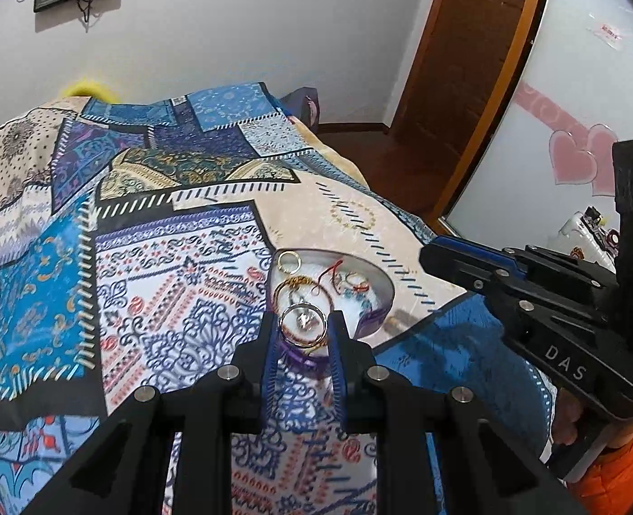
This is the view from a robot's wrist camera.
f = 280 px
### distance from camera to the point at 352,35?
128.2 centimetres

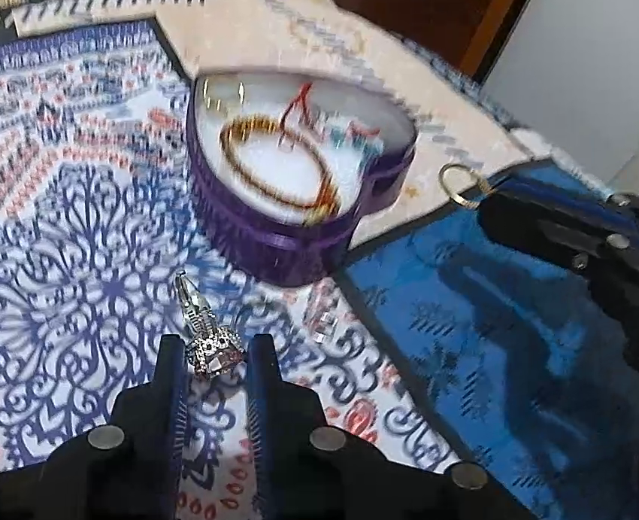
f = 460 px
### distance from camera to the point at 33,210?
15.9 centimetres

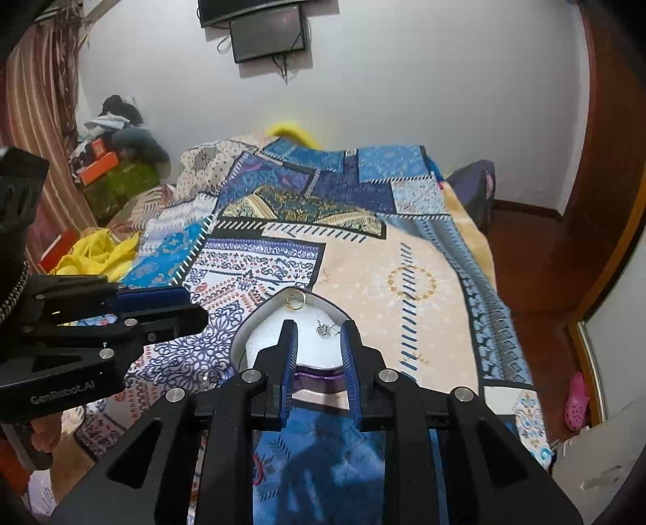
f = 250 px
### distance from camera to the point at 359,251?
29.9 centimetres

